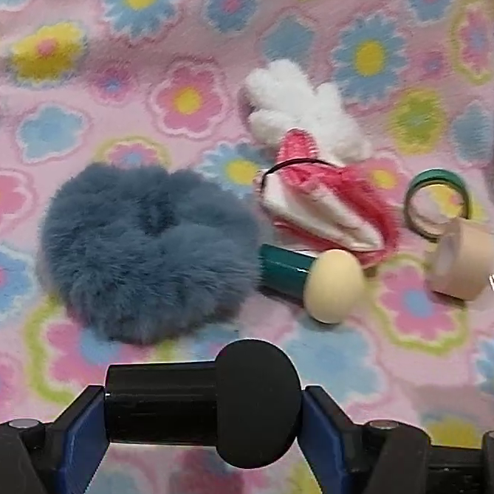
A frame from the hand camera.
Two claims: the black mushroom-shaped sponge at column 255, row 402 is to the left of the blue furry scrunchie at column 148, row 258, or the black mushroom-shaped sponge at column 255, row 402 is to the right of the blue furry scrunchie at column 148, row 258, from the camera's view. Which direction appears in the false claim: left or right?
left
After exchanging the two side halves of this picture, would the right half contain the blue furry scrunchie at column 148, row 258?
yes
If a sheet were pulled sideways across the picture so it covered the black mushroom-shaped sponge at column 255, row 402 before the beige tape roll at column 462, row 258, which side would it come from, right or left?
left
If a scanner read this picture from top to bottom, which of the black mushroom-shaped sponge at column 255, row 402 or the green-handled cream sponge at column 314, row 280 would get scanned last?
the black mushroom-shaped sponge
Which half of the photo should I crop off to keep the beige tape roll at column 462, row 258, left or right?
left
